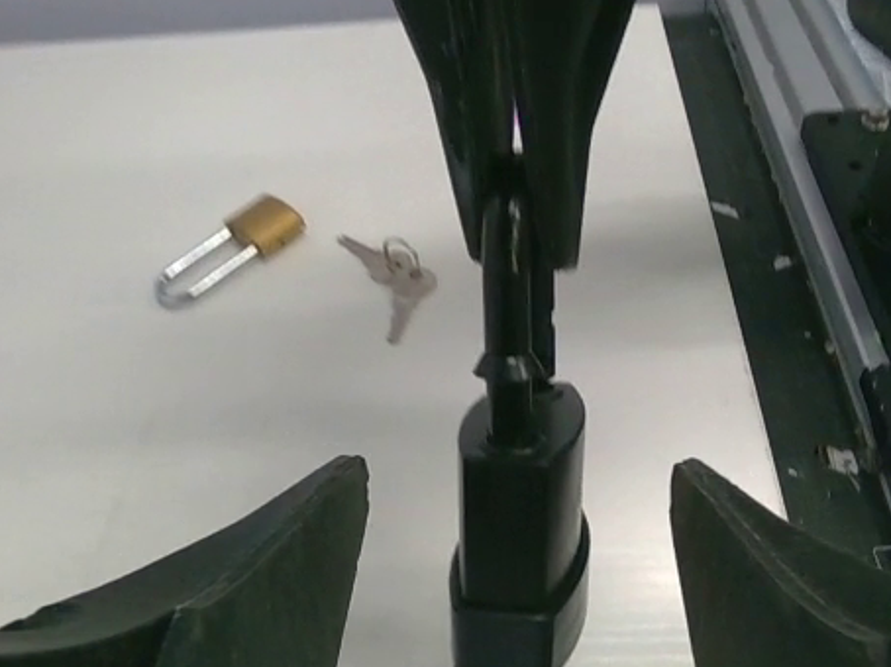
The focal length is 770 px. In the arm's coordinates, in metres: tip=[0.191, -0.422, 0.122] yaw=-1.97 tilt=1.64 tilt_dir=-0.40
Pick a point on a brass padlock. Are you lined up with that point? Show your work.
Brass padlock: at (265, 224)
Spot straight below the gripper: (515, 473)
Error right in the picture ~ -0.126 m
Error up in the picture ~ 0.211 m
Picture right, in the arm's axes = (cos(yaw), sin(yaw)) = (cos(-1.97), sin(-1.97)) = (-0.389, -0.921)
Picture up, in the arm's axes = (-sin(yaw), cos(yaw)) = (0.921, -0.389)
Move = error right * picture right + error up * picture up = -0.126 * (-0.389, -0.921) + 0.211 * (0.921, -0.389) = (0.243, 0.034) m
Target = tip + move = (0.191, -0.422) + (0.243, 0.034) = (0.434, -0.388) m
Distance to move = sqrt(0.243**2 + 0.034**2) = 0.245 m
Lined up (within 0.02 m)? 0.245 >= 0.02, so no
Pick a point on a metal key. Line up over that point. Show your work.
Metal key: at (393, 267)
Spot straight below the gripper: (515, 473)
Error right in the picture ~ -0.063 m
Error up in the picture ~ 0.186 m
Picture right, in the arm's axes = (cos(yaw), sin(yaw)) = (cos(-1.97), sin(-1.97)) = (-0.389, -0.921)
Picture up, in the arm's axes = (-sin(yaw), cos(yaw)) = (0.921, -0.389)
Move = error right * picture right + error up * picture up = -0.063 * (-0.389, -0.921) + 0.186 * (0.921, -0.389) = (0.196, -0.014) m
Target = tip + move = (0.191, -0.422) + (0.196, -0.014) = (0.387, -0.436) m
Distance to move = sqrt(0.196**2 + (-0.014)**2) = 0.196 m
Lined up to begin with (within 0.02 m)? 0.196 >= 0.02, so no
